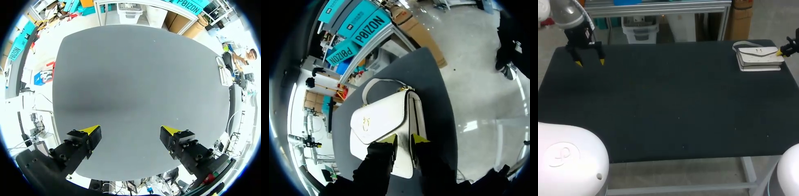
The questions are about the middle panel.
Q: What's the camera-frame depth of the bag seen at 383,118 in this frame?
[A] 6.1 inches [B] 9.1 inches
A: A
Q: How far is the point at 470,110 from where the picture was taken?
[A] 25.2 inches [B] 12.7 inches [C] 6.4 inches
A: A
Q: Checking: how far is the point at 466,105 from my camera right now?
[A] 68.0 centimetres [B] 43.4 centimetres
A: A
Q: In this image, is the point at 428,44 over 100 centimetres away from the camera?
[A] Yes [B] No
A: B
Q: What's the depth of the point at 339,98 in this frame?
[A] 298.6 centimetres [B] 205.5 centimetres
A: A
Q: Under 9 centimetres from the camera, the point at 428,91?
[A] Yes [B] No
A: B
